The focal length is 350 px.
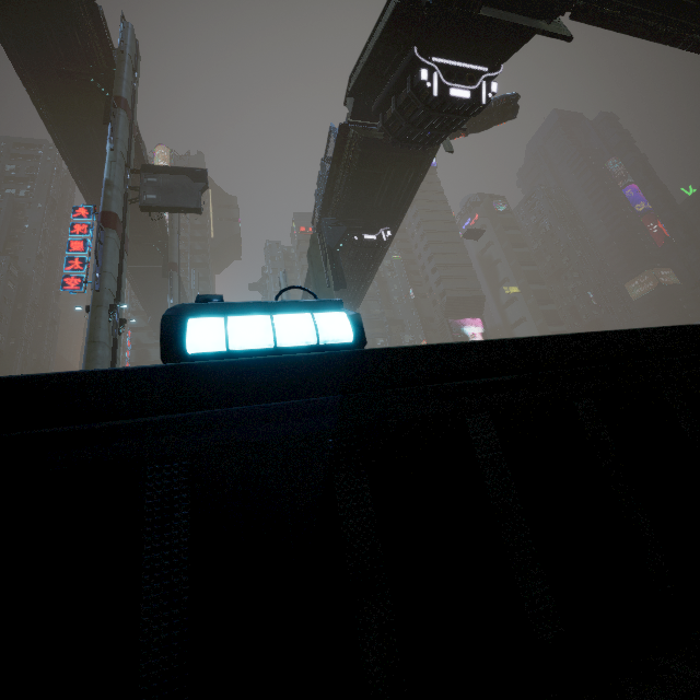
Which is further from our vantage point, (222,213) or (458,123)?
(222,213)

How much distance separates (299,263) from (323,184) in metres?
47.3

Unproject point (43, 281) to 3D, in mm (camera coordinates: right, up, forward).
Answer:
(-55196, 12299, 62969)

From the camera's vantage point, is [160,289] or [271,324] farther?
[160,289]

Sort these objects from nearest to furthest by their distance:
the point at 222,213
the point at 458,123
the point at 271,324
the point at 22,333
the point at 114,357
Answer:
the point at 271,324 → the point at 458,123 → the point at 114,357 → the point at 22,333 → the point at 222,213

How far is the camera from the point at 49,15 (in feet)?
65.5

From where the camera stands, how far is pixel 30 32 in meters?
20.4

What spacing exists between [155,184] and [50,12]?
1101cm

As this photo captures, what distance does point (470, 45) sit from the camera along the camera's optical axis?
12602 mm

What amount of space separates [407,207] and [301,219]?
51588 mm

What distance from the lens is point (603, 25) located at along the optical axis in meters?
12.7

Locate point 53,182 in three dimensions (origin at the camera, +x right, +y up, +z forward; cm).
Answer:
(-5563, 3145, 6556)

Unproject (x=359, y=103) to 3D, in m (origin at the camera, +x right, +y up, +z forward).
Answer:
(0.44, 11.78, 16.72)

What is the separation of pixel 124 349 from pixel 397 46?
60.2 m

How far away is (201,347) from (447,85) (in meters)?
15.0

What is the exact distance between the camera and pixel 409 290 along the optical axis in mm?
70062

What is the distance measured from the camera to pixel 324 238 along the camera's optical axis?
20.1m

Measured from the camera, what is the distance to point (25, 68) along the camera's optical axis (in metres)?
22.0

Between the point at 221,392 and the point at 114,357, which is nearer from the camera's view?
the point at 221,392

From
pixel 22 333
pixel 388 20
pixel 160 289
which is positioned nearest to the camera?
pixel 388 20

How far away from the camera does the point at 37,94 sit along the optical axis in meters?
23.2

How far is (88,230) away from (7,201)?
65678 mm

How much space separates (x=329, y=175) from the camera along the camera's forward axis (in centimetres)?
1995
